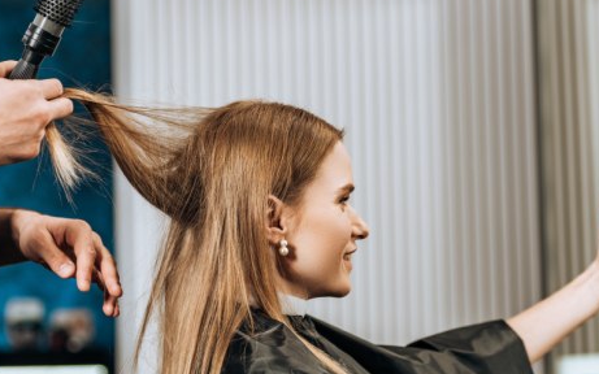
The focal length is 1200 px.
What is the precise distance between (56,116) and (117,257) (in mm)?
2605

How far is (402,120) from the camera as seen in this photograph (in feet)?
13.3

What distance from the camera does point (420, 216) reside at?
4.03m

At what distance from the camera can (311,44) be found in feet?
13.2

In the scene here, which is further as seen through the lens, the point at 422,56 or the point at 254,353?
the point at 422,56

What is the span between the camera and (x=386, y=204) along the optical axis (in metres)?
4.01

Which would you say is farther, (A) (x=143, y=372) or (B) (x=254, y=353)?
(A) (x=143, y=372)

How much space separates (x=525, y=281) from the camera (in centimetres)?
406

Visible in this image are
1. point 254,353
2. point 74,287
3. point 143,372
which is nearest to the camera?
point 254,353

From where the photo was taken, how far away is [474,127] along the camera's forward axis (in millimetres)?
4089

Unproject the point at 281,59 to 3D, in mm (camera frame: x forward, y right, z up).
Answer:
(3991, -61, 425)

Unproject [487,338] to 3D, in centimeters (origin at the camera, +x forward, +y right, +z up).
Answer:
(204, 32, -26)

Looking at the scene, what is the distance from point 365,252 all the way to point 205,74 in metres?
0.79

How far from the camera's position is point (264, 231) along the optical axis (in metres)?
1.80

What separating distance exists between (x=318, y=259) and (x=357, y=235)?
0.08 metres

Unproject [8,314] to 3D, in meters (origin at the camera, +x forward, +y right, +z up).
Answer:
(6.80, -1.67, -0.73)

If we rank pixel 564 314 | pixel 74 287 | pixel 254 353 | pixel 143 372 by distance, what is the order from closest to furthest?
pixel 254 353
pixel 564 314
pixel 143 372
pixel 74 287

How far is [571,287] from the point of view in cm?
213

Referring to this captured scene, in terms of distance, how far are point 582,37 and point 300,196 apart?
2.08m

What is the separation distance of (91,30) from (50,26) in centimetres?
604

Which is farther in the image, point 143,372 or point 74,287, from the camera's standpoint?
point 74,287

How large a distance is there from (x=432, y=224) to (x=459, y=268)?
17 centimetres

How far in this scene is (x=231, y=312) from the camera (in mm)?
1723
